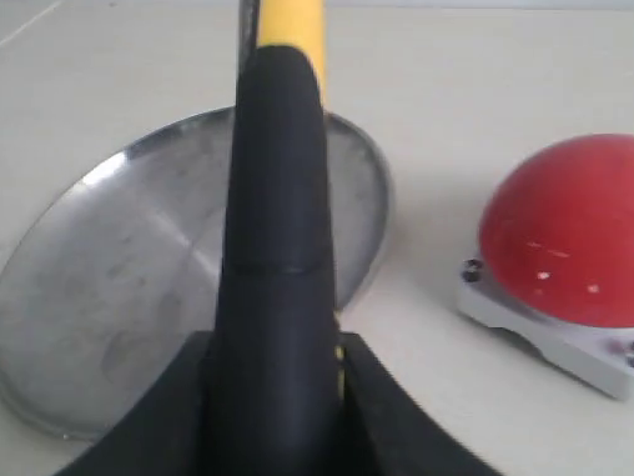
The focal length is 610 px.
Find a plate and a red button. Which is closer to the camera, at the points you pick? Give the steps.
Plate: at (125, 279), depth: about 39.1 cm
Red button: at (584, 228), depth: about 23.5 cm
Compare the depths: 23.5 < 39.1
Answer: red button
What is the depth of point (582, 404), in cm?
25.1
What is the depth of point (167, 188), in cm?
44.7
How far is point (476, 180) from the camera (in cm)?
36.2
